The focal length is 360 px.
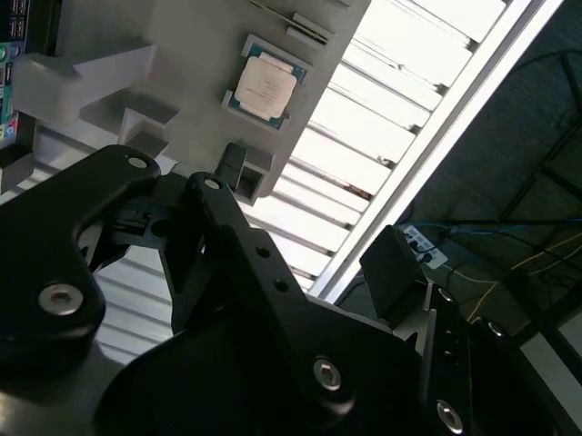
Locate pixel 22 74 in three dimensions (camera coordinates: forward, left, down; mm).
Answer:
(176, 132, -70)

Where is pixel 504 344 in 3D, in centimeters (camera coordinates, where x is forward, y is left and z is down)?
(10.3, -6.2, 3.7)

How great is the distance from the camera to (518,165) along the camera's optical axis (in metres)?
1.211

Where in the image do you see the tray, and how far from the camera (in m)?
[195, 41], 0.293 m

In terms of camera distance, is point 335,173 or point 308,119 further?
point 335,173

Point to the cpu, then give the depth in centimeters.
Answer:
(265, 84), 29.5 centimeters

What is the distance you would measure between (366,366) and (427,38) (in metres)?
0.299

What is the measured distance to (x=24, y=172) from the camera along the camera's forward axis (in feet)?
1.094

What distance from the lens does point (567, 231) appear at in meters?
1.315

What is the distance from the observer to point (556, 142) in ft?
3.845

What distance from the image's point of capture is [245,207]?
1.236 feet

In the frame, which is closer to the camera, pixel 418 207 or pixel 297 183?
pixel 297 183

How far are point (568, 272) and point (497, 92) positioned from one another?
838 mm

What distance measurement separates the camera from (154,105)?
315 millimetres

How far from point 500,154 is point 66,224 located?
4.490 feet

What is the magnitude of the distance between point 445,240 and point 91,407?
1.429m

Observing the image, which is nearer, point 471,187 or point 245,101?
point 245,101

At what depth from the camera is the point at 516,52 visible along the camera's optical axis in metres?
0.297

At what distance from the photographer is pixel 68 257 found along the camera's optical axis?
2.50 inches
